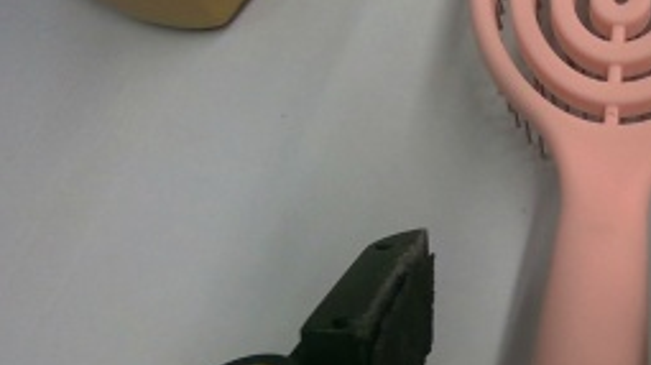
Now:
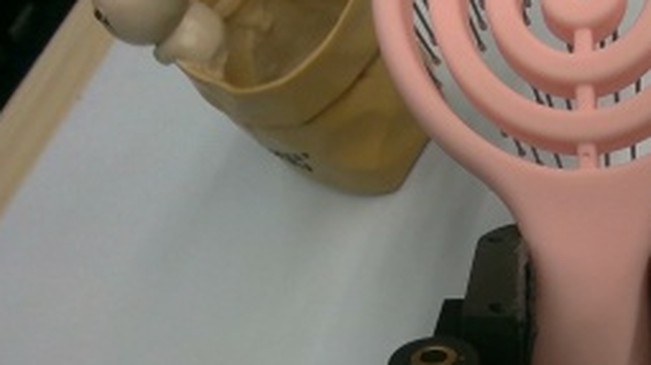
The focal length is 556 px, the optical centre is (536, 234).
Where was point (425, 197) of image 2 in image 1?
[263, 41]
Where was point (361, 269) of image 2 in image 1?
[165, 128]
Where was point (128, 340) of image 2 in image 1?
out of view
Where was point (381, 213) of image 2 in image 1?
[200, 57]
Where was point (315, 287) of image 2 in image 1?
[95, 149]
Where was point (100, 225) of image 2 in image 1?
out of view
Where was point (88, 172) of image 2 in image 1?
out of view
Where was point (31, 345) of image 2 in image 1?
out of view
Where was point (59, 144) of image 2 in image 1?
out of view
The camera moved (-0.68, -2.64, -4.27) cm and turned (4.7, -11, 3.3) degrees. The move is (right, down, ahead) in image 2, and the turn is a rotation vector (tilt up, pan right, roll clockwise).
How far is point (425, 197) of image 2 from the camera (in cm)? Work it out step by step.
Match in image 1: (263, 41)
Lens distortion: small
Corrected for the turn = (263, 41) rotated by (-4.7, 11, -3.3) degrees = (382, 114)
Disparity in y = 114 - 197 = -83 px
Pixels from centre = 114 - 234 = -120 px
Depth = (focal length * move down - pixels from centre * move ahead) / disparity = (556 * (-2.64) - (-120) * (-4.27)) / (-83) = (-1467.84 - 512.4) / (-83) = -1980.24 / (-83) = 23.9 cm
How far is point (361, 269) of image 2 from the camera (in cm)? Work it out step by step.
Match in image 1: (165, 128)
Lens distortion: small
Corrected for the turn = (165, 128) rotated by (-4.7, 11, -3.3) degrees = (303, 199)
Disparity in y = 199 - 269 = -70 px
Pixels from centre = 199 - 234 = -35 px
Depth = (focal length * move down - pixels from centre * move ahead) / disparity = (556 * (-2.64) - (-35) * (-4.27)) / (-70) = (-1467.84 - 149.45) / (-70) = -1617.29 / (-70) = 23.1 cm
